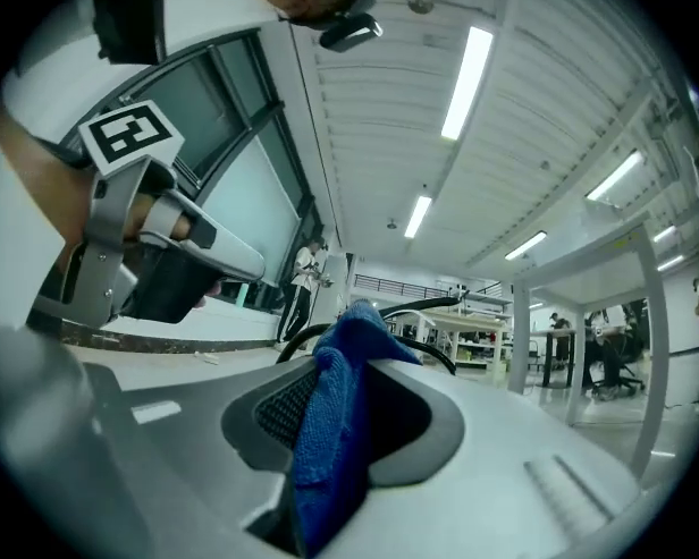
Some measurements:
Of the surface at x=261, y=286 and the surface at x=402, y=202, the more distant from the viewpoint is the surface at x=402, y=202.
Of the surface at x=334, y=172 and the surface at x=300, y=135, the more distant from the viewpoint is the surface at x=334, y=172.
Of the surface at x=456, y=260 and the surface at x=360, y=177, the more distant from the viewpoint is the surface at x=456, y=260.
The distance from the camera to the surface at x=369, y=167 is 2.30m.
